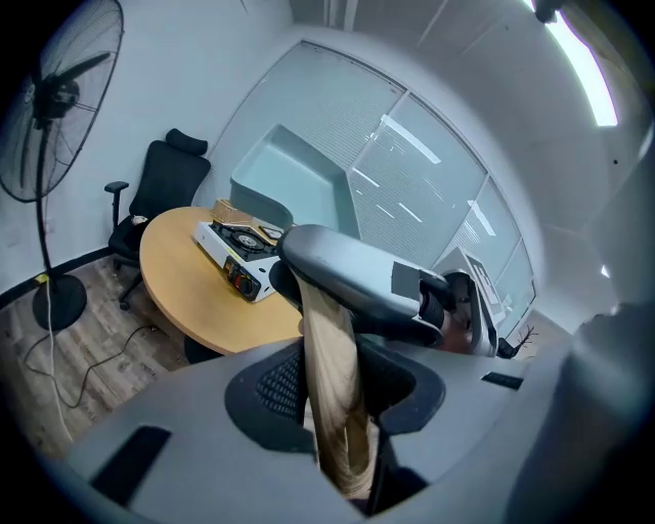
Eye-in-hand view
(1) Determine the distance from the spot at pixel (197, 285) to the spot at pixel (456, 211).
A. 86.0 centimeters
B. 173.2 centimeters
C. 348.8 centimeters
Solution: B.
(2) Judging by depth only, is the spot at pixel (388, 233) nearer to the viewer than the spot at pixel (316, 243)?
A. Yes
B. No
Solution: B.
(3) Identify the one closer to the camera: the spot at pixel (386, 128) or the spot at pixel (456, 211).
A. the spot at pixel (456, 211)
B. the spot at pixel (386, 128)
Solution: B.
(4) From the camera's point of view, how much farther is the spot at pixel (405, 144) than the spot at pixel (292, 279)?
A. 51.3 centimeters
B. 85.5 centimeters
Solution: B.
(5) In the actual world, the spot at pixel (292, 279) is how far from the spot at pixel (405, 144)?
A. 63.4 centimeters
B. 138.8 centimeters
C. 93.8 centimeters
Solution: B.
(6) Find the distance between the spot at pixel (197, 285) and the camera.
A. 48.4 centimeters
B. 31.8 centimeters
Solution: B.
